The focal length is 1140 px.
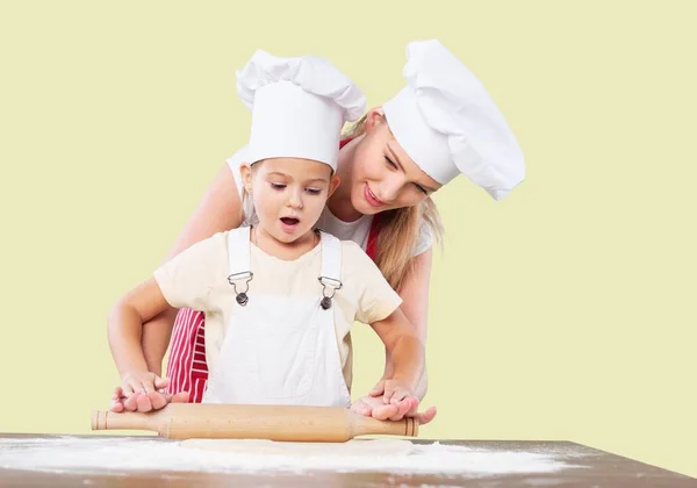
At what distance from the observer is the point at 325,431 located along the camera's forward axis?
9.14ft

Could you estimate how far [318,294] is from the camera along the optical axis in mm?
3156

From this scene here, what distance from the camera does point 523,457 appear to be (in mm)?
2734

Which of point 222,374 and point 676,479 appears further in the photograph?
point 222,374

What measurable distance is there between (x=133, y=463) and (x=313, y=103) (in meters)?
1.16

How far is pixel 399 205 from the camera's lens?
328 cm

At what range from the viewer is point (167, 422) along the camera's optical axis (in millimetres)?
2795

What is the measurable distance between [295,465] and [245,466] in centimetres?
11

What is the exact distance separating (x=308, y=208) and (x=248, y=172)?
23 centimetres

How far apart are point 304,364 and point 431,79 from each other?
2.82 feet

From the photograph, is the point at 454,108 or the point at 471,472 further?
the point at 454,108

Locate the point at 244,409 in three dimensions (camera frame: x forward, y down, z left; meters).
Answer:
(2.80, 0.41, 0.26)

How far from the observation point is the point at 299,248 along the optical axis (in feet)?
10.5

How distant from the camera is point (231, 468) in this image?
240 centimetres

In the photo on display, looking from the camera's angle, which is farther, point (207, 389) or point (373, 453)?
point (207, 389)

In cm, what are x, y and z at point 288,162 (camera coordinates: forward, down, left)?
(305, -22, 16)

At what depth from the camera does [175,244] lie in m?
3.37

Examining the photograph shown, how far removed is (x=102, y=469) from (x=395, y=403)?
0.83 meters

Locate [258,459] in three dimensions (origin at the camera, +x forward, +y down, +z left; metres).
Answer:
(2.53, 0.48, 0.20)

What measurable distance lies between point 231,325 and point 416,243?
2.39 ft

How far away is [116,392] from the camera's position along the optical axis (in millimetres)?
2859
